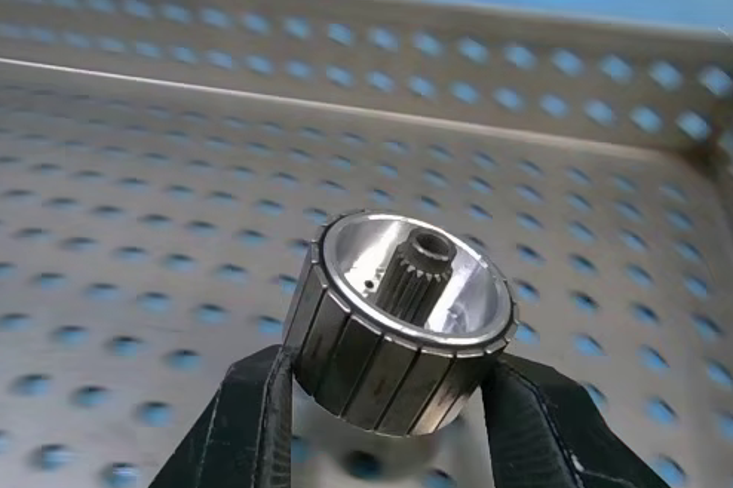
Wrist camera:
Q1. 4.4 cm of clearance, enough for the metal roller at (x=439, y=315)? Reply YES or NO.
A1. YES

